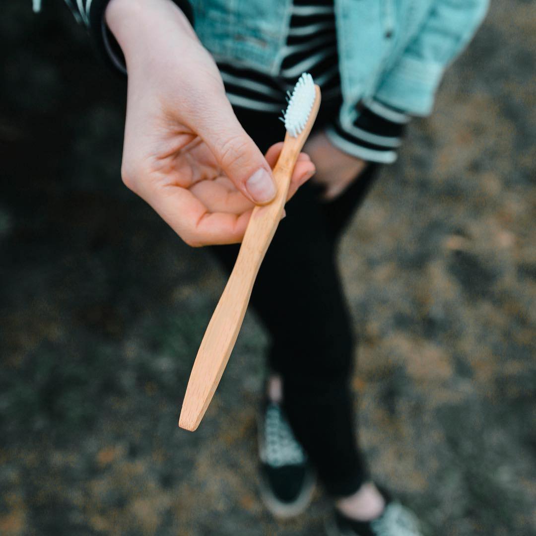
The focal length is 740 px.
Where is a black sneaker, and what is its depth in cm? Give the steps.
Position in the image: (283, 465)
Opposite edges: (270, 402), (293, 515)
Span in pixels = √((293 - 270)² + (515 - 402)²) = 115 px
Real span ≈ 21.3 cm
Depth = focal length · real span / span in pixels = 740 · 21.3 / 115 = 137.1 cm
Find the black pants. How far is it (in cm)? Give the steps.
Position in the image: (310, 315)
Opposite edges: (273, 114), (334, 495)
Span in pixels = √((334 - 273)² + (495 - 114)²) = 386 px
Real span ≈ 53.1 cm
Depth = focal length · real span / span in pixels = 740 · 53.1 / 386 = 101.8 cm
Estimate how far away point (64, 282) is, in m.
1.529
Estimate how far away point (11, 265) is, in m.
1.528
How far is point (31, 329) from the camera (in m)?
1.472
